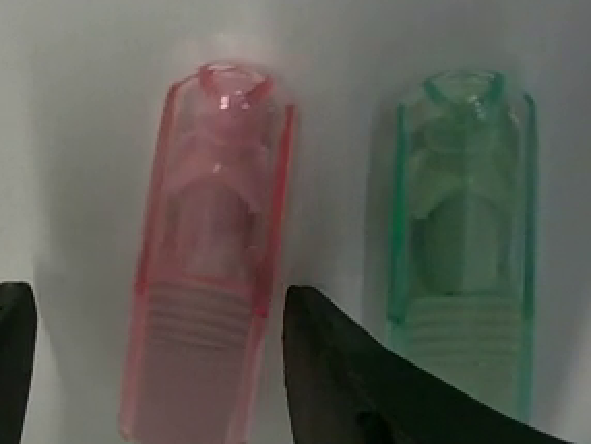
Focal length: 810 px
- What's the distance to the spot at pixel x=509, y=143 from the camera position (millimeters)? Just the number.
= 124
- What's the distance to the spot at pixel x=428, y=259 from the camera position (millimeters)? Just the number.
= 133
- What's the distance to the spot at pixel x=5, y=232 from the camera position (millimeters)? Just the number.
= 145
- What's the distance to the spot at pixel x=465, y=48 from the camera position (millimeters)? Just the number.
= 123
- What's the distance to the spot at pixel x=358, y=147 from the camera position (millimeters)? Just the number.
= 133
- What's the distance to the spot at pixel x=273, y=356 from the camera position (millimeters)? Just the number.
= 159
